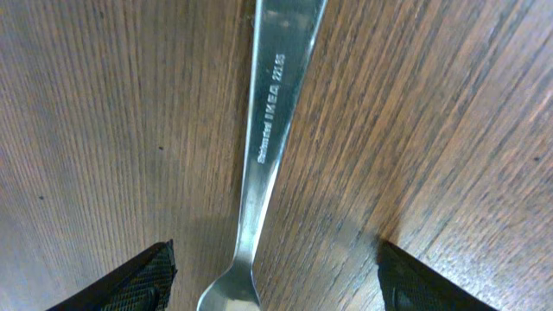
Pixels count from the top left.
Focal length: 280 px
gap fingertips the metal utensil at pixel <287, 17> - 0.073 m
